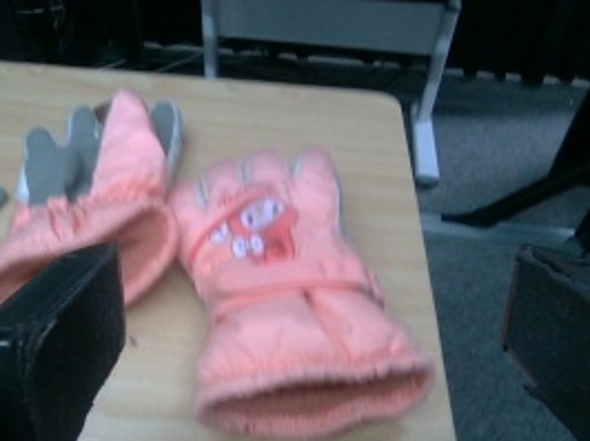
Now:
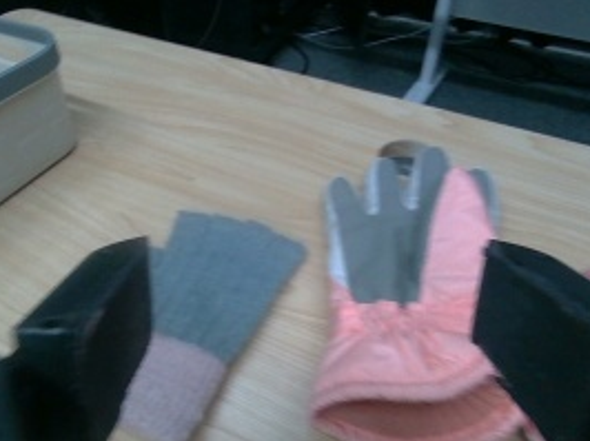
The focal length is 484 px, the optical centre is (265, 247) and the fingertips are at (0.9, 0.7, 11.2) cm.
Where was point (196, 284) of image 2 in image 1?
out of view
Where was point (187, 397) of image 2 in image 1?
out of view
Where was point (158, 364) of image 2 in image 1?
out of view
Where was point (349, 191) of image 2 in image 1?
[46, 136]
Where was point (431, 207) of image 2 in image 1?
[104, 127]
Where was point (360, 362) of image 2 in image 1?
[16, 243]
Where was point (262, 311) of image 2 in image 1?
out of view
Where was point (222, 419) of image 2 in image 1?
out of view
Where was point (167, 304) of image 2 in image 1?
out of view
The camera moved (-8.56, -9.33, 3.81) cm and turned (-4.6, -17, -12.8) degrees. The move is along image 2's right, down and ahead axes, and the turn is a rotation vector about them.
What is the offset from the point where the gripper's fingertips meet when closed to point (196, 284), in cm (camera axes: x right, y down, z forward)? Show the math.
In image 1: out of view, so can't triangulate
Depth by eye ~ 29.2 cm
Right of the camera = (x - centre x) * depth / focal length = (196 - 265) * 29.2 / 484 = -4.2 cm
Down from the camera = (y - centre y) * depth / focal length = (284 - 247) * 29.2 / 484 = 2.2 cm
Offset = (right, down, depth) - fingertips = (-4.2, 2.2, 29.2) - (0.9, 0.7, 11.2) = (-5.1, 1.5, 18.0) cm
Between the fingers? no
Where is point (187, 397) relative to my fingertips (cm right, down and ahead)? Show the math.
In image 1: out of view, so can't triangulate
Depth by eye ~ 23.6 cm
Right of the camera = (x - centre x) * depth / focal length = (187 - 265) * 23.6 / 484 = -3.8 cm
Down from the camera = (y - centre y) * depth / focal length = (397 - 247) * 23.6 / 484 = 7.3 cm
Offset = (right, down, depth) - fingertips = (-3.8, 7.3, 23.6) - (0.9, 0.7, 11.2) = (-4.7, 6.6, 12.4) cm
Between the fingers? no
